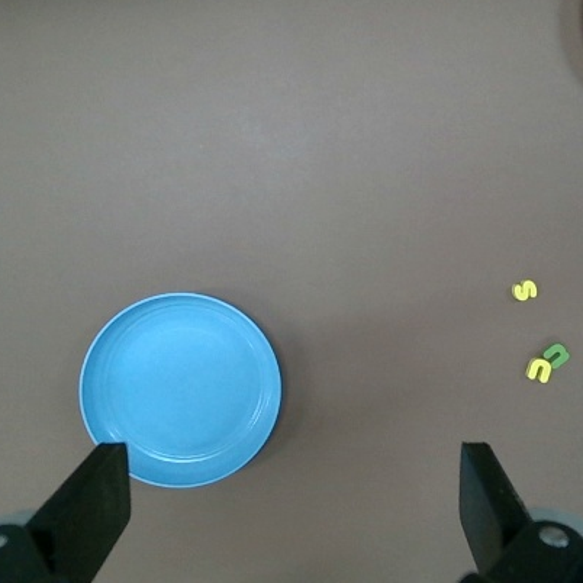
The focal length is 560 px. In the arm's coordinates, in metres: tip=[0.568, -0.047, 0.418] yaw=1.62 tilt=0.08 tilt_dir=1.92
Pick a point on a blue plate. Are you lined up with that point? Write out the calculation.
Blue plate: pixel (179, 390)
Going straight down, the gripper lands at: (292, 275)
Offset right in the image ~ -0.120 m
Offset up in the image ~ -0.116 m
Image right, in the arm's axes = (cos(yaw), sin(yaw)) = (cos(1.62), sin(1.62)) = (-0.049, 0.999)
Image up, in the arm's axes = (-sin(yaw), cos(yaw)) = (-0.999, -0.049)
Move = offset right * image right + offset up * image up = -0.120 * (-0.049, 0.999) + (-0.116) * (-0.999, -0.049) = (0.122, -0.114) m
Goal = tip + move = (0.568, -0.047) + (0.122, -0.114) = (0.690, -0.161) m
Distance to move = sqrt(0.122**2 + (-0.114)**2) = 0.167 m
Lined up (within 0.02 m)? 0.167 >= 0.02, so no
